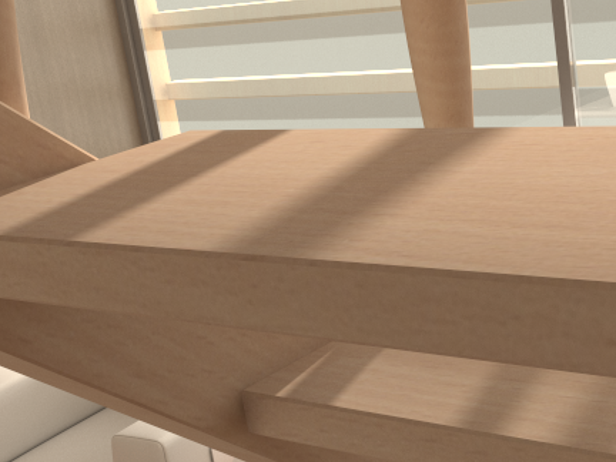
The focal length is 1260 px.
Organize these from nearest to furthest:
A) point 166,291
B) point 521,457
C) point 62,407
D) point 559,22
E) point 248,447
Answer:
point 166,291 → point 521,457 → point 248,447 → point 62,407 → point 559,22

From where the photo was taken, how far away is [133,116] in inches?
228

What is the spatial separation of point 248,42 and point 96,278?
15.8ft

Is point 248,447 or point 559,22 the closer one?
point 248,447

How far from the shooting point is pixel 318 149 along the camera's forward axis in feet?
2.09

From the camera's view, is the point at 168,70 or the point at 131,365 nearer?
the point at 131,365

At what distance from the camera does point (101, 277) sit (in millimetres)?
514

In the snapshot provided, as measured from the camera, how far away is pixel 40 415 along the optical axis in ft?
11.2

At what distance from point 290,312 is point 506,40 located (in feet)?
13.5

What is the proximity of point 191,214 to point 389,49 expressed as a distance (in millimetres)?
4327

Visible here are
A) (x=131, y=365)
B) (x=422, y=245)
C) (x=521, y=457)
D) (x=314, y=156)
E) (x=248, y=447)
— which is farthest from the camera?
(x=248, y=447)

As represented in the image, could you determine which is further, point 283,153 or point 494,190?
point 283,153

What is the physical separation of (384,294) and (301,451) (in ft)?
1.50

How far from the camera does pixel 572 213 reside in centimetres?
44

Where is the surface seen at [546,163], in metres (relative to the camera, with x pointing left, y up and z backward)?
(-0.10, 0.03, -0.52)

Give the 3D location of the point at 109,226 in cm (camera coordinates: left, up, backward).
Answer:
(8, 0, -54)

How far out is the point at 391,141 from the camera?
63 cm

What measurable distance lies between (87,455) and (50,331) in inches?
104

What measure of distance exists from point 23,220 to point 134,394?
0.63 feet

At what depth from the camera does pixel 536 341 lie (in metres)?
0.38

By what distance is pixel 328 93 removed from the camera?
5.05 meters

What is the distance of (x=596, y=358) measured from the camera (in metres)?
0.37

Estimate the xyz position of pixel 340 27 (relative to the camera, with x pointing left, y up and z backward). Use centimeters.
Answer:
(-13, 78, -492)
